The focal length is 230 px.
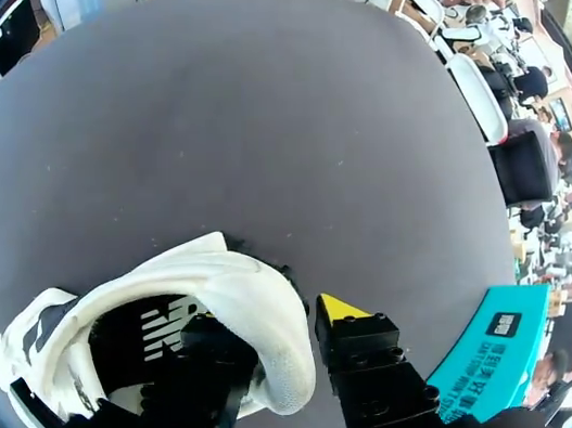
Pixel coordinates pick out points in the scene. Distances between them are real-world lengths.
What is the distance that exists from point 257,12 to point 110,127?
235 millimetres

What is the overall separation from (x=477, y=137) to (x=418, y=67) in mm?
219

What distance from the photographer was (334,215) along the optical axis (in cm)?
19.8

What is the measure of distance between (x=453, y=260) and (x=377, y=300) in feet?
0.511

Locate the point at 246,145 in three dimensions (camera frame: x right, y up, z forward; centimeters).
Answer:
(-3.2, 5.6, 18.1)

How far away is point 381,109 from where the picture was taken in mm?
248

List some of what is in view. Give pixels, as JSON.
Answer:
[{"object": "sneaker", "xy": [255, 306]}]

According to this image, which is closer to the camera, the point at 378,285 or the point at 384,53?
the point at 378,285

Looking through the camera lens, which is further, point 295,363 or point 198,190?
point 198,190

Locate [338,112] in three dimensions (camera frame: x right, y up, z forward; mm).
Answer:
(55, 108, 221)

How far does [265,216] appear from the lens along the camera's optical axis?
0.582 ft

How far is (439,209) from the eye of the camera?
256 millimetres

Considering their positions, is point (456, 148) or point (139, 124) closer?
point (139, 124)

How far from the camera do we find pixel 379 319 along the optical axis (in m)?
0.087

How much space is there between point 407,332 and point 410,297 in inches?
1.66

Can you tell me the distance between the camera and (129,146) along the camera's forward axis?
0.147 metres

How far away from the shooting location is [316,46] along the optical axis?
0.765 ft

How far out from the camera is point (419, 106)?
0.941 feet
